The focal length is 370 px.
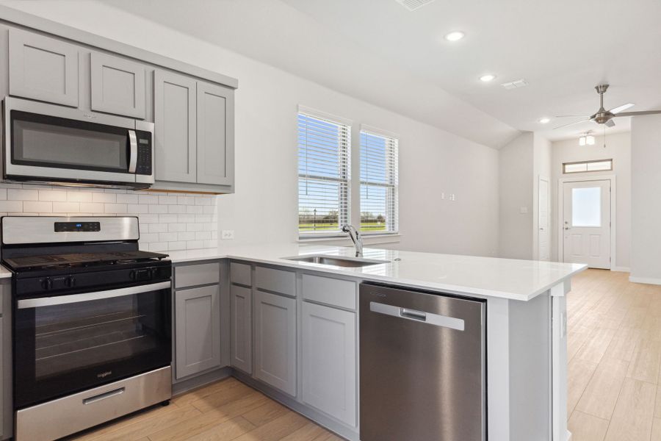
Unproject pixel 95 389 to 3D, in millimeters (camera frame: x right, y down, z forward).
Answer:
(-1314, 941, 2070)

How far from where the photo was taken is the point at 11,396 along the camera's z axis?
1844 millimetres

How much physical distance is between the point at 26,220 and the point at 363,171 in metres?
3.57

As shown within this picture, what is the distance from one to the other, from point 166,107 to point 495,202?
294 inches

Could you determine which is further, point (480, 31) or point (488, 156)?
point (488, 156)

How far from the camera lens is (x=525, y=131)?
7.80 m

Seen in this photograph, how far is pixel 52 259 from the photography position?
2.07m

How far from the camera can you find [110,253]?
2436mm

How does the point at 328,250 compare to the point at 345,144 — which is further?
the point at 345,144

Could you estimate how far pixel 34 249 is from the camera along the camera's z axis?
7.52 feet

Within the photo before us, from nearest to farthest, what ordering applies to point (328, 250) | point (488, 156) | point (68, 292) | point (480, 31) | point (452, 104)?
1. point (68, 292)
2. point (328, 250)
3. point (480, 31)
4. point (452, 104)
5. point (488, 156)

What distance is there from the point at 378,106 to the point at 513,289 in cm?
420

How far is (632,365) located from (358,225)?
9.75 feet

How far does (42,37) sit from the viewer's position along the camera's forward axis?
2.16 m

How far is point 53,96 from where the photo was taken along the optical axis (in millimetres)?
2193

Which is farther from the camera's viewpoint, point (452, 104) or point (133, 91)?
point (452, 104)

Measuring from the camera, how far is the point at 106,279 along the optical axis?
2.08m

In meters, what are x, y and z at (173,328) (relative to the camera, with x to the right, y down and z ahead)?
(-1.04, 0.71, 2.45)

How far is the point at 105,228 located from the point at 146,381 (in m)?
1.08

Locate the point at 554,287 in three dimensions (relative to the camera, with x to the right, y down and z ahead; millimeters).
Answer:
(1069, 320, 1767)

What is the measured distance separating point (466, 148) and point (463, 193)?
0.91 m

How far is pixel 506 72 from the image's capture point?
4.60 metres

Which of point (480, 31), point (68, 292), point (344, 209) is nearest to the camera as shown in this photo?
point (68, 292)
